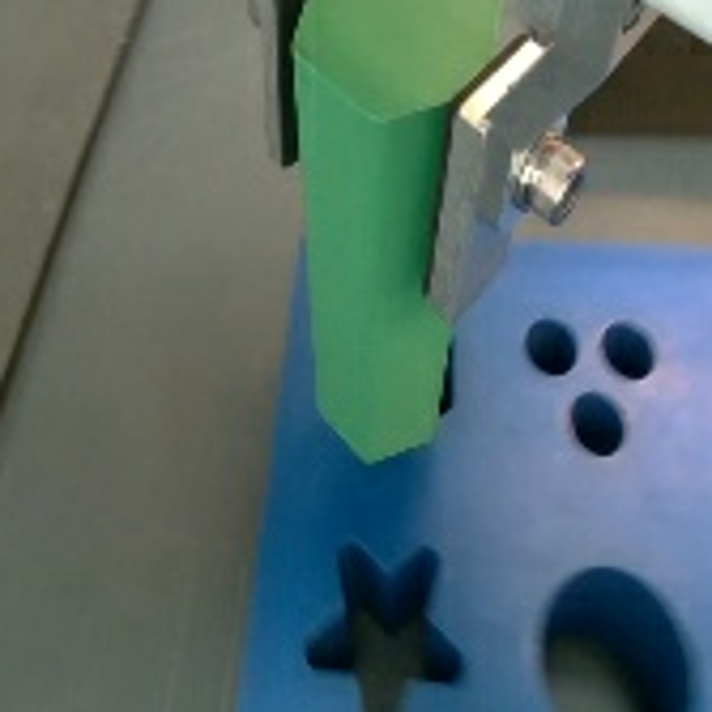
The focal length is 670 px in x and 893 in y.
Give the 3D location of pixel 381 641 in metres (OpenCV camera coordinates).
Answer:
(0.009, 0.077, 0.243)

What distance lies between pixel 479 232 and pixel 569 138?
25.0 cm

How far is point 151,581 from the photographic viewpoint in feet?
0.848

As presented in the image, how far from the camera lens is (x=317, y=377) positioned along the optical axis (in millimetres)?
192

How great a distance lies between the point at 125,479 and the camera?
27.8 centimetres

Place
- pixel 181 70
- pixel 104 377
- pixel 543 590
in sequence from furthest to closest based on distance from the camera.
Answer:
pixel 181 70, pixel 104 377, pixel 543 590

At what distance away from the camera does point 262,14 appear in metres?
0.135

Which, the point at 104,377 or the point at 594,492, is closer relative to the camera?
the point at 594,492

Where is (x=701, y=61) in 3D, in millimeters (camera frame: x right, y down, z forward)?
(164, -105, 317)

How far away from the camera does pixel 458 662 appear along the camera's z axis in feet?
0.653

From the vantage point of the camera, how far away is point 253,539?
263 mm

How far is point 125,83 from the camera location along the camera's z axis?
15.26 inches

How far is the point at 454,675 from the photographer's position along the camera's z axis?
0.206 meters

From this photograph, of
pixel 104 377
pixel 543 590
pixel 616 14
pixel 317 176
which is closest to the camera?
pixel 616 14

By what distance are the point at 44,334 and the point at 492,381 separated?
0.212m

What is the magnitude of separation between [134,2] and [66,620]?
0.293m

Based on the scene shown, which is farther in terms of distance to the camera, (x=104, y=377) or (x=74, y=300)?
(x=74, y=300)

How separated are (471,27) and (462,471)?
4.75 inches

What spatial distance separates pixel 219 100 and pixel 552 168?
0.297m

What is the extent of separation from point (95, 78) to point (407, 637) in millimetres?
289

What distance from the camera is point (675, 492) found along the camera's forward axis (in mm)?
212

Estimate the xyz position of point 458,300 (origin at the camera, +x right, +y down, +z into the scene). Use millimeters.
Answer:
(21, -9, 137)

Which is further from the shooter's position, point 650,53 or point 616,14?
point 650,53
